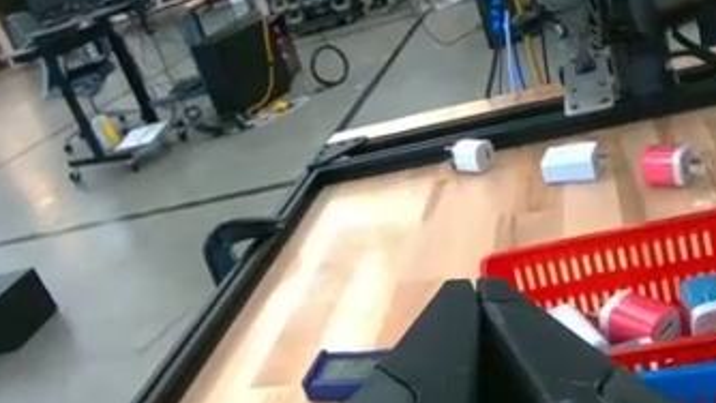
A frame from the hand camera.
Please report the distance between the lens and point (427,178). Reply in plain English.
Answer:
Roughly 0.72 metres from the viewpoint.
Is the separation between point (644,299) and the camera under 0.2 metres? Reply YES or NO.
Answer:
NO
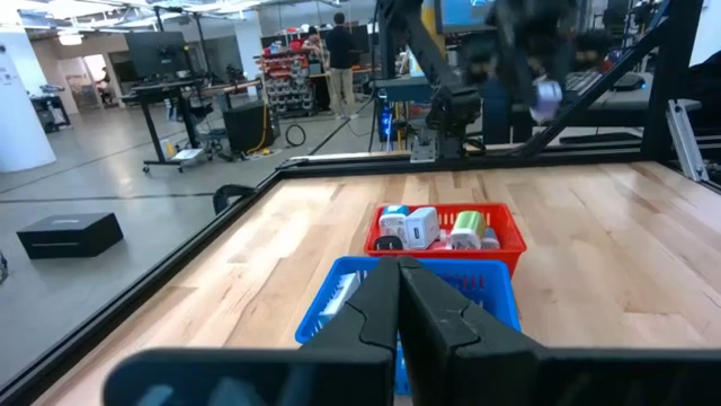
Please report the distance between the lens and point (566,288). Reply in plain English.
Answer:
Roughly 0.36 metres from the viewpoint.
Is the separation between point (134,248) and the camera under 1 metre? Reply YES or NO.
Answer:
NO
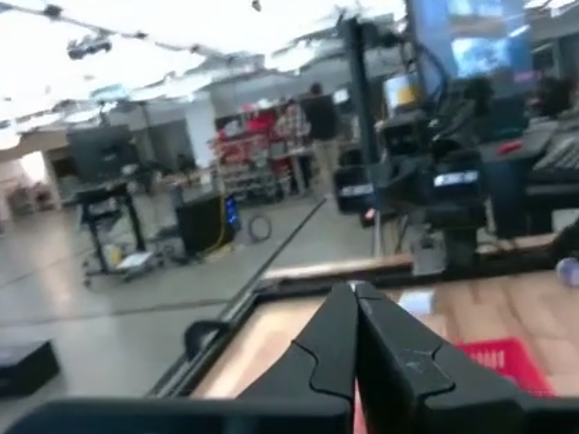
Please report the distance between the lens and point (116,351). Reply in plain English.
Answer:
Roughly 2.77 metres from the viewpoint.
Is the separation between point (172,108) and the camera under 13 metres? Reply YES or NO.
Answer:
YES
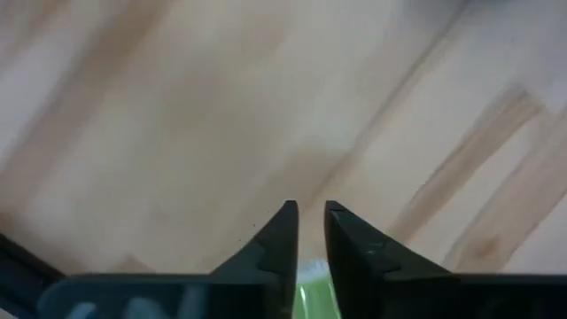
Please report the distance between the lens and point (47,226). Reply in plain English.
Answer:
Roughly 0.18 metres from the viewpoint.
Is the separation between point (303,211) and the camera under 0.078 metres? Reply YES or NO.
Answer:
NO
